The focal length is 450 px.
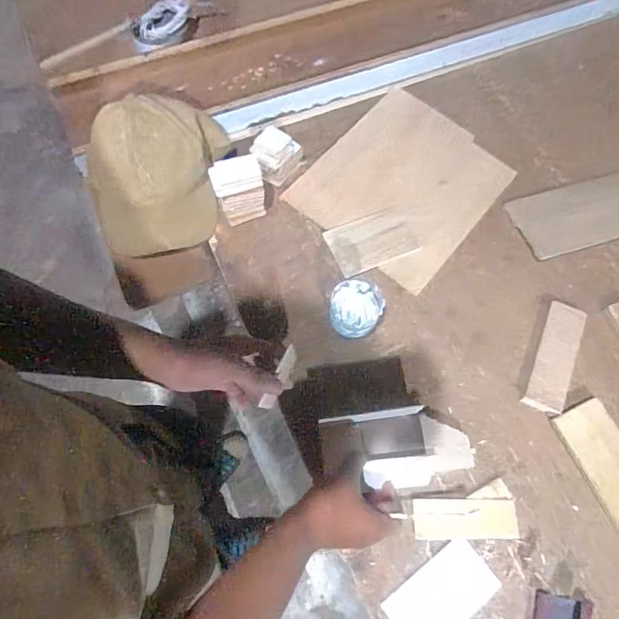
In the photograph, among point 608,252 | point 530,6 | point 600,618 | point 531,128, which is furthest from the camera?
point 530,6

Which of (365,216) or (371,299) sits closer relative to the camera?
(371,299)

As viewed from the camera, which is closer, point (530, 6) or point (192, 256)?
point (192, 256)

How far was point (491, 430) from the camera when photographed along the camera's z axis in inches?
22.49

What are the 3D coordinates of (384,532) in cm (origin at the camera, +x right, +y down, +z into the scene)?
(8.0, 23.6, 44.3)

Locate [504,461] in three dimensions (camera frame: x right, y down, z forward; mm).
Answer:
(255, 199, 554)

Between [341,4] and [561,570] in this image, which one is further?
[341,4]

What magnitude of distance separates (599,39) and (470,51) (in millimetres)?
245

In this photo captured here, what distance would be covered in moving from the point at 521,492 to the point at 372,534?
232 mm

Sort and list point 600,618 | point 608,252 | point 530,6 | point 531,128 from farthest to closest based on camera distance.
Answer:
point 530,6
point 531,128
point 608,252
point 600,618

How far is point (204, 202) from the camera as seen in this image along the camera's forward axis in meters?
0.678

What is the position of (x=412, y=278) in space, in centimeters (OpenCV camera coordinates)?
(15.1, -4.2, 65.3)

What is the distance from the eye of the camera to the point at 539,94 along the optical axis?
2.654 ft

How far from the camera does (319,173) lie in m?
0.730

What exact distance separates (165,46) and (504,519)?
868 mm

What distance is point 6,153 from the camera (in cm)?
175.2

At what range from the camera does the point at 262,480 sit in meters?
1.266

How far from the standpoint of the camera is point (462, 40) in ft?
2.657

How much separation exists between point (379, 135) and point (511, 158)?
22.0cm

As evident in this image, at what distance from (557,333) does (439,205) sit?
0.846 feet

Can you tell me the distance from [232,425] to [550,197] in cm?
103.6

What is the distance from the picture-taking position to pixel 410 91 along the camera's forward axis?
0.794m

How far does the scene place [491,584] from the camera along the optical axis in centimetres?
48.9
